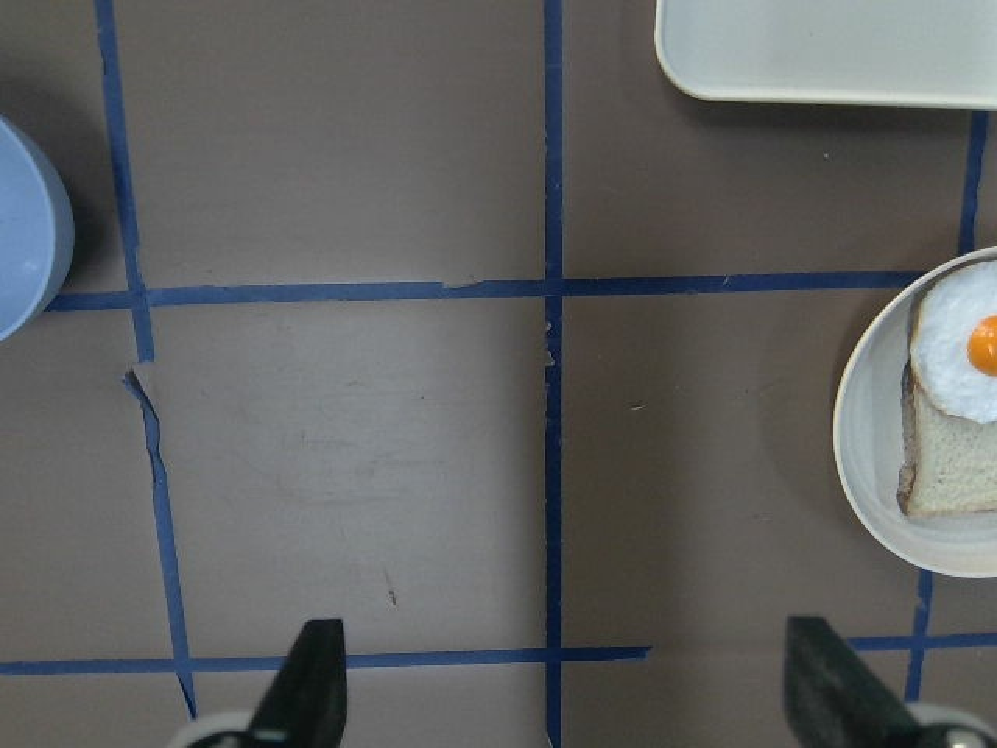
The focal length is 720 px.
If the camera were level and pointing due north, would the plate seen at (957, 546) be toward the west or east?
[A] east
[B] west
A
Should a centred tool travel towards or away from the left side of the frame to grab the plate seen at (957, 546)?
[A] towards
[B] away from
B
